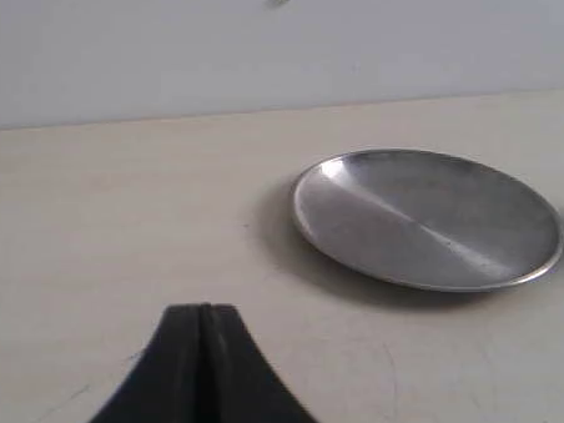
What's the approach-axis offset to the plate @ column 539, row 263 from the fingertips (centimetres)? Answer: Depth-wise, along the approach, the plate @ column 539, row 263 lies in front of the fingers by 28.1 cm.
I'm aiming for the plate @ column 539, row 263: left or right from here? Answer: Aligning the TCP with the plate @ column 539, row 263 requires a shift to the right.
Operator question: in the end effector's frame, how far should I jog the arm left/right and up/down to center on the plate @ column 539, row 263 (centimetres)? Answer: The in-plane displacement from the gripper axis to the plate @ column 539, row 263 amounts to 23.3 cm right and 12.8 cm down.
